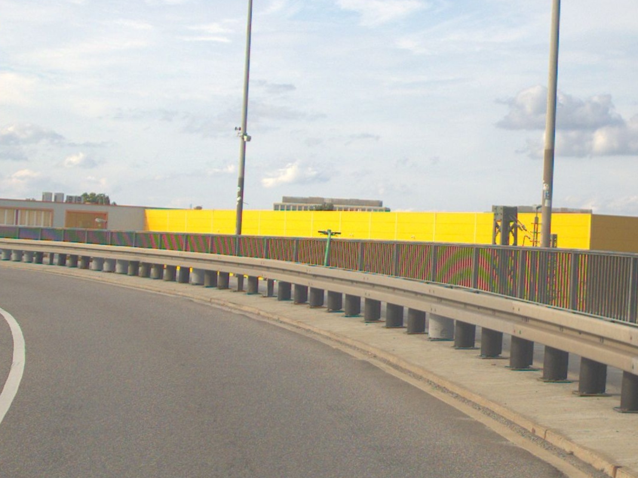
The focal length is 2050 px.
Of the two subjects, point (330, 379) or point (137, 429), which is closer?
point (137, 429)

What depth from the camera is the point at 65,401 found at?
53.3ft

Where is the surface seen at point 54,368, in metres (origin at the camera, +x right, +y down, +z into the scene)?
(-2.52, 1.23, 19.58)

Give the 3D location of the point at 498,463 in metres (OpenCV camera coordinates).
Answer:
(1.10, 1.37, 12.54)

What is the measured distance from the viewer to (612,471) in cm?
1216

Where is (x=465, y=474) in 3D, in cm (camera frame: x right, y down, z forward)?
(87, 139, 1212)

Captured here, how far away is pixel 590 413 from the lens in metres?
14.9

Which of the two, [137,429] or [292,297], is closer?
[137,429]

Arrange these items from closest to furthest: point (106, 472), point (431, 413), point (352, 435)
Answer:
point (106, 472)
point (352, 435)
point (431, 413)

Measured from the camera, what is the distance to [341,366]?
2038 cm

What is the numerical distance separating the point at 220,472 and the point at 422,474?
46.6 inches

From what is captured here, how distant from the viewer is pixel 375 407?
53.2ft

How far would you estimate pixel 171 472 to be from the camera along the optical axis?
12.0 metres

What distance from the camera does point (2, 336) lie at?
972 inches

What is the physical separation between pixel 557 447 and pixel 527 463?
3.13ft

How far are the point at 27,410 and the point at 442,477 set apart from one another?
4603 mm

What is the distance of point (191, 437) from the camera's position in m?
13.8

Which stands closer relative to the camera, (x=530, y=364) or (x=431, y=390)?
(x=431, y=390)

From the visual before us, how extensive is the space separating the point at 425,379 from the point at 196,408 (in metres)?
3.41

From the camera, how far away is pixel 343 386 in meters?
18.1

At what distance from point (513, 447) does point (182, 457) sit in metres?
2.18

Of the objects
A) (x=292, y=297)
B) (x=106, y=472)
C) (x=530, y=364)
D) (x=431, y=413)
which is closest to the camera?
(x=106, y=472)

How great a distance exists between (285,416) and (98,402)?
1.81 metres
